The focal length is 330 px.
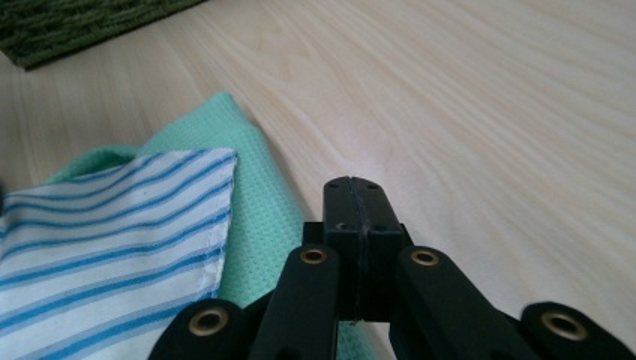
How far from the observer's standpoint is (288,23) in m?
0.236

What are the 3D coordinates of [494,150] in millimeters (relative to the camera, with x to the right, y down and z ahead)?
(85, -14, 157)

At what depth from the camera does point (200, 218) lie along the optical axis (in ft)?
0.375

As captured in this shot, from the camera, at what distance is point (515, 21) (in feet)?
0.684

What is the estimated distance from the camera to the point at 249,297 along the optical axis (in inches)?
3.59

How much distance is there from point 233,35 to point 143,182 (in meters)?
0.140

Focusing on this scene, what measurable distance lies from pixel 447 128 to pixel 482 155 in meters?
0.022

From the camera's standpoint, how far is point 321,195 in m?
0.153

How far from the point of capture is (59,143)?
0.195m

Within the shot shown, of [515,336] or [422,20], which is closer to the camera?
[515,336]

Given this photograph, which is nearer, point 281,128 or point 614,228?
point 614,228

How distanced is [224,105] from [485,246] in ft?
0.455

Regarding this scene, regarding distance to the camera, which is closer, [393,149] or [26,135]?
[393,149]

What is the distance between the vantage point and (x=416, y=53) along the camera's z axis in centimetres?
20.2

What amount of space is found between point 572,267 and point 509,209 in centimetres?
3.0

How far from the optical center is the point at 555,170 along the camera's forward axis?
0.147 meters

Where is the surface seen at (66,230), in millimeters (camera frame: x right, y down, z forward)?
(-105, 21, 136)

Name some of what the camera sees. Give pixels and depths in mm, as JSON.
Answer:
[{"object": "striped cloth", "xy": [113, 218], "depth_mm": 138}]
